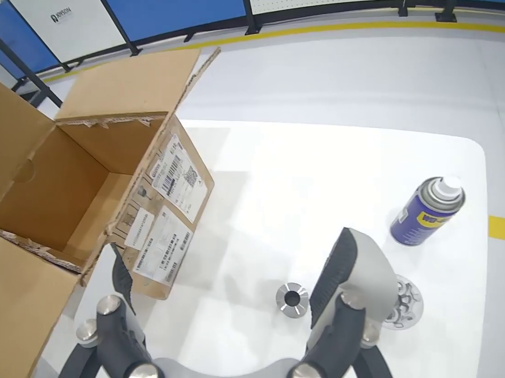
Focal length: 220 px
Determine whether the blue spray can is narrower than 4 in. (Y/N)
Y
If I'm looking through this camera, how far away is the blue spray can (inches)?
~8.4 in
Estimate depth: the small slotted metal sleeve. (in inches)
~11.2 in
